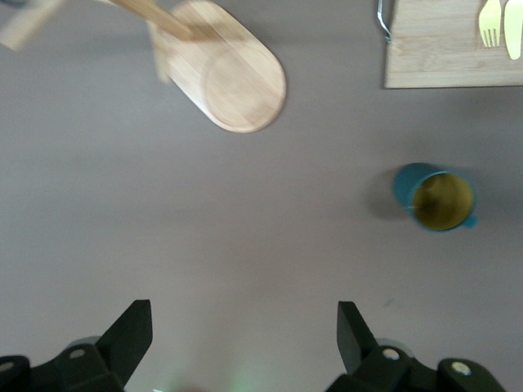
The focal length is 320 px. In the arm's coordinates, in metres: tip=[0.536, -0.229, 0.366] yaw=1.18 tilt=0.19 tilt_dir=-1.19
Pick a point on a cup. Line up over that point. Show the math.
Cup: at (440, 187)
Going straight down, the gripper lands at: (288, 187)
Error right in the picture ~ 0.229 m
Error up in the picture ~ 0.004 m
Picture right, in the arm's axes = (cos(yaw), sin(yaw)) = (cos(1.18), sin(1.18)) = (0.381, 0.925)
Picture up, in the arm's axes = (-sin(yaw), cos(yaw)) = (-0.925, 0.381)
Move = error right * picture right + error up * picture up = 0.229 * (0.381, 0.925) + 0.004 * (-0.925, 0.381) = (0.084, 0.213) m
Target = tip + move = (0.536, -0.229) + (0.084, 0.213) = (0.620, -0.016) m
Length of the move = sqrt(0.084**2 + 0.213**2) = 0.229 m
Lined up before moving (within 0.02 m)? 0.229 >= 0.02, so no
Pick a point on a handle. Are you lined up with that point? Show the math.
Handle: at (182, 33)
Going straight down, the gripper lands at: (288, 187)
Error right in the picture ~ -0.150 m
Error up in the picture ~ 0.233 m
Picture right, in the arm's axes = (cos(yaw), sin(yaw)) = (cos(1.18), sin(1.18)) = (0.381, 0.925)
Picture up, in the arm's axes = (-sin(yaw), cos(yaw)) = (-0.925, 0.381)
Move = error right * picture right + error up * picture up = -0.150 * (0.381, 0.925) + 0.233 * (-0.925, 0.381) = (-0.273, -0.050) m
Target = tip + move = (0.536, -0.229) + (-0.273, -0.050) = (0.263, -0.279) m
Length of the move = sqrt((-0.273)**2 + (-0.050)**2) = 0.278 m
Lined up (within 0.02 m)? 0.278 >= 0.02, so no
